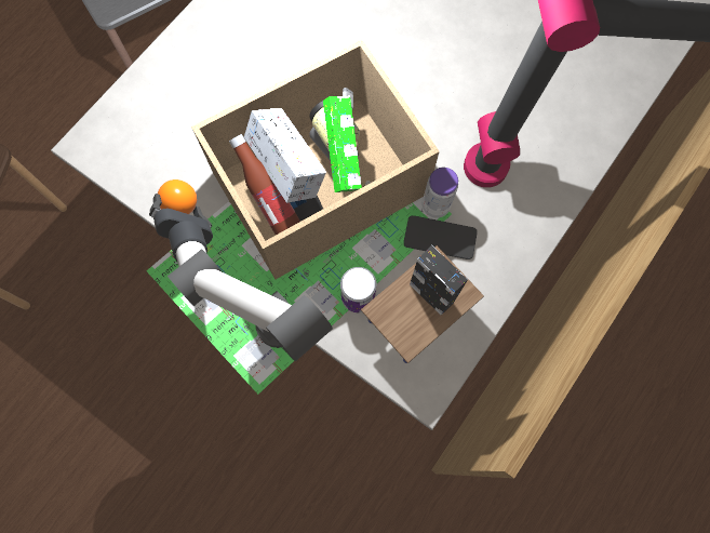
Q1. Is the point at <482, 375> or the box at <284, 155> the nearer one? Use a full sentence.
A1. Of the point at <482, 375> and the box at <284, 155>, the camera is closer to the box at <284, 155>.

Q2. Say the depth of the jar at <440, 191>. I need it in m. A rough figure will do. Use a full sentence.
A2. Seen from the camera, the jar at <440, 191> lies at a depth of 1.4 metres.

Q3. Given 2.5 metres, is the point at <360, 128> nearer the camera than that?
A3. yes

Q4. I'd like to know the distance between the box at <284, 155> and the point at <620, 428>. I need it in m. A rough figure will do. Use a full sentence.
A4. From the box at <284, 155> to the point at <620, 428> it is 1.6 metres.

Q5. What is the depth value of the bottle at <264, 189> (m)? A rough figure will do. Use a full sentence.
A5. The range from the camera to the bottle at <264, 189> is 1.4 metres.

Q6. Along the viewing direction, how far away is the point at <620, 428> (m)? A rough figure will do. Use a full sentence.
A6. Looking through the camera, the point at <620, 428> is about 2.3 metres away.

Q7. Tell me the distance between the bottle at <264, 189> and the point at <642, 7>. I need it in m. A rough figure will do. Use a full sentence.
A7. The real-world distance between the bottle at <264, 189> and the point at <642, 7> is approximately 0.8 metres.

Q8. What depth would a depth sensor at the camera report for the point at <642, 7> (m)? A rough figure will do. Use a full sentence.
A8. The range from the camera to the point at <642, 7> is 1.1 metres.

